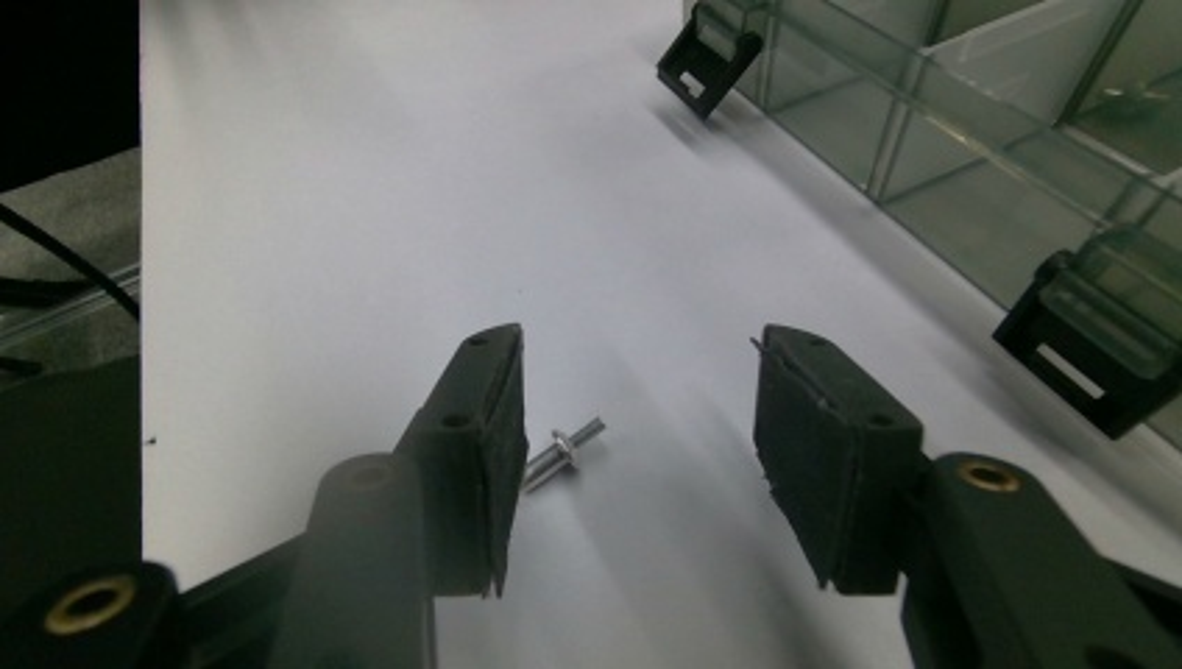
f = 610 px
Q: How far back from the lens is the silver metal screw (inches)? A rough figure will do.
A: 5 in
